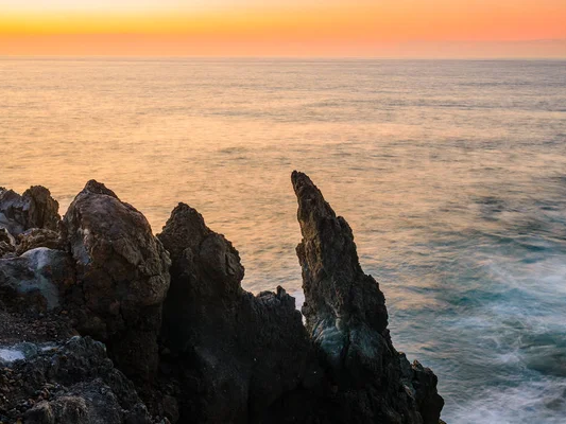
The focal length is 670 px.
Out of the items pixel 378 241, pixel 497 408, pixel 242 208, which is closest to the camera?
pixel 497 408

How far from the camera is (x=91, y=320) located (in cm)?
1062

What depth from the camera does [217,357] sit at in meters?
12.2

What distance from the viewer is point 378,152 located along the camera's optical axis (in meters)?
68.1

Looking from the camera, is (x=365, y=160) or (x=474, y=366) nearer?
(x=474, y=366)

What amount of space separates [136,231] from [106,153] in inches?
2159

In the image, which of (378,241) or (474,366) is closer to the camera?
(474,366)

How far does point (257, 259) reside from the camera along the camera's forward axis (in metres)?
34.8

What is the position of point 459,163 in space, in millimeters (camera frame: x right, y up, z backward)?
(16545, 4535, -62193)

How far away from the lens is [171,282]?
41.4 ft

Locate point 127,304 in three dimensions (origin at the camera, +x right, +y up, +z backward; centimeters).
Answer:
(-254, -153, -1096)

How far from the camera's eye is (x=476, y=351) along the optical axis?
2469cm

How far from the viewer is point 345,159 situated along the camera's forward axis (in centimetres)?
6335

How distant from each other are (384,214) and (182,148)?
96.5ft

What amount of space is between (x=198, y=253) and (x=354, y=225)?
1138 inches

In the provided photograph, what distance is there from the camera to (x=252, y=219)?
42316 millimetres

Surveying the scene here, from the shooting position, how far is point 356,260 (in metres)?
16.0

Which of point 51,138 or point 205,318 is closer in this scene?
point 205,318

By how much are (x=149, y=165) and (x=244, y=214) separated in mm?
17572

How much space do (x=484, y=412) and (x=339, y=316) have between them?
28.8 ft

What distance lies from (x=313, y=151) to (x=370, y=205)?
21825 mm

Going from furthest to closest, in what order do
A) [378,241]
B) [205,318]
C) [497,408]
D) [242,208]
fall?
1. [242,208]
2. [378,241]
3. [497,408]
4. [205,318]

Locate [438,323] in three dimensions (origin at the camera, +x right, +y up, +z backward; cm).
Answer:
(638, -461, -2727)
